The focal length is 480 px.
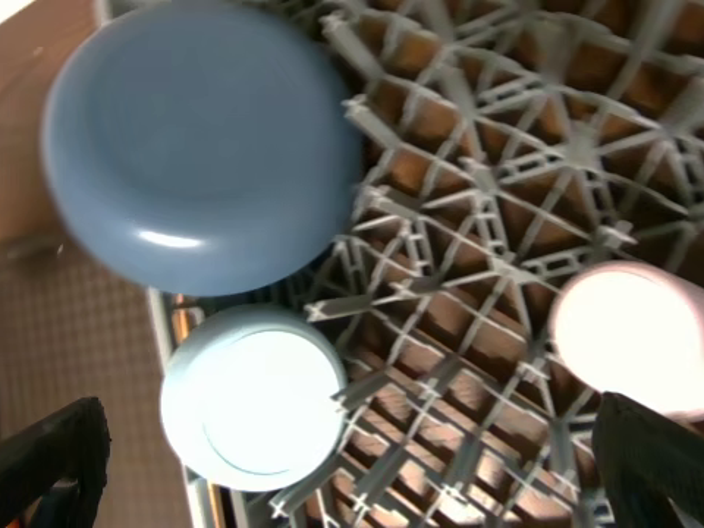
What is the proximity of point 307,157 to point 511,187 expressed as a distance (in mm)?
137

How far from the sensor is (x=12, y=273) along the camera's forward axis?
0.505 m

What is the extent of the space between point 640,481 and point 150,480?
44.3 centimetres

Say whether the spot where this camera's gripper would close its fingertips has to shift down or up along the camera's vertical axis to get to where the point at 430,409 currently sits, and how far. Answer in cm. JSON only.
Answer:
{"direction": "down", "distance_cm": 6.4}

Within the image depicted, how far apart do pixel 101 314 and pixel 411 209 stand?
32.8 cm

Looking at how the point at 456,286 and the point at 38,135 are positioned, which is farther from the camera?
the point at 38,135

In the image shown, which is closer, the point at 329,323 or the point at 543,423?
the point at 543,423

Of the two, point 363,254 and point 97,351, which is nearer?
point 363,254

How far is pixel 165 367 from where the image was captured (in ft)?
0.981

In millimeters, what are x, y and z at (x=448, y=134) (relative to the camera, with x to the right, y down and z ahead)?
(68, -91, 334)

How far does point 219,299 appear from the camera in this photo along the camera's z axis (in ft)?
1.146

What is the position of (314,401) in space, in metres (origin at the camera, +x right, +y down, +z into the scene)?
(-0.022, 0.081, 0.283)

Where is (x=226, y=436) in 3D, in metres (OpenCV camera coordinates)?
(-0.070, 0.096, 0.264)

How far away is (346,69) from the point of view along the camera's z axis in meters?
0.350

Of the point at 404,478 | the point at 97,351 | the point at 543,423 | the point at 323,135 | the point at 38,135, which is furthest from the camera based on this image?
the point at 38,135

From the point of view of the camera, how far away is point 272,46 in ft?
0.937

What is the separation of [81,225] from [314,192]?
0.428 feet

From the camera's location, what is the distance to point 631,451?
0.268 feet

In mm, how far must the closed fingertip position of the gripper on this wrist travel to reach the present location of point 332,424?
199

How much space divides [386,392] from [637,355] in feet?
0.610

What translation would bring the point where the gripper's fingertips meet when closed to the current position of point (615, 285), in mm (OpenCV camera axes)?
(114, -25, 111)

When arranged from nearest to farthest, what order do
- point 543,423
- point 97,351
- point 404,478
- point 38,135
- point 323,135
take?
1. point 323,135
2. point 543,423
3. point 404,478
4. point 97,351
5. point 38,135

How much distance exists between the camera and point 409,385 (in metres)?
0.340

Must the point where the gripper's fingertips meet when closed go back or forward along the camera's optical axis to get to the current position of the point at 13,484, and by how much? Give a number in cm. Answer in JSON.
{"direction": "back", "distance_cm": 3.5}

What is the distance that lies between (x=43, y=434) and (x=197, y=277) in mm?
205

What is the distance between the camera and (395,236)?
34.1 centimetres

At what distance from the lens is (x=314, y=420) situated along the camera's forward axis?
28.1 cm
